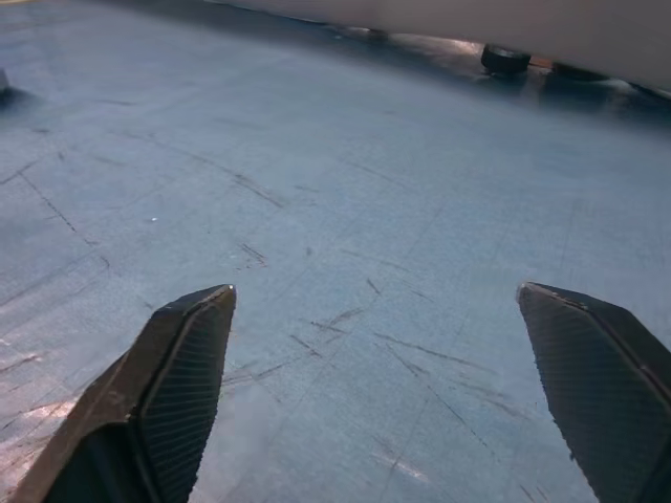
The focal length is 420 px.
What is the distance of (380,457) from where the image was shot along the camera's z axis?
0.131m

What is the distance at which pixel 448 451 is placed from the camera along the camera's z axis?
0.135 metres

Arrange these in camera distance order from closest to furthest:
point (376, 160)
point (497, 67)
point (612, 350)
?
point (612, 350) → point (376, 160) → point (497, 67)

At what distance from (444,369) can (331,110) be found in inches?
9.95

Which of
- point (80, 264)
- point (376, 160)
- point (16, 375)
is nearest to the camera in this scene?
point (16, 375)

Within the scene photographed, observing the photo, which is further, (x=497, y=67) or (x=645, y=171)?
(x=497, y=67)

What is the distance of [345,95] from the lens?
0.371 m

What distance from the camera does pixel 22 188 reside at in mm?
239

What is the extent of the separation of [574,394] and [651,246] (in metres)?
0.199

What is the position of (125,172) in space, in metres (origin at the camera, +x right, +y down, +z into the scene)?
(-0.131, -0.052, 0.259)

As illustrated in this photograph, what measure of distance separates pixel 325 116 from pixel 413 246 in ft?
0.548

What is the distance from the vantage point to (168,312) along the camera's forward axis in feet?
0.262

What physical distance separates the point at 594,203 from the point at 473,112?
0.143m

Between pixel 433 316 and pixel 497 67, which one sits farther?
pixel 497 67

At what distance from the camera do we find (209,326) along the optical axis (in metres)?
0.085

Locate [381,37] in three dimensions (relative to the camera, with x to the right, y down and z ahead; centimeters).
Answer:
(6.2, -28.0, 52.9)

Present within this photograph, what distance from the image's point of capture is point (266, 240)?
8.46 inches

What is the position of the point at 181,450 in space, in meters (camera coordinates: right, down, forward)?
(-0.026, 0.034, 0.071)

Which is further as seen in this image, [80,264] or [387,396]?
[80,264]

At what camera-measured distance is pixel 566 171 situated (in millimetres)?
288

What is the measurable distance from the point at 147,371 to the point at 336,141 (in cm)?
26.1

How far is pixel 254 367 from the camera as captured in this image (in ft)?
0.502

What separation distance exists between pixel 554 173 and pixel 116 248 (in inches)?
10.95
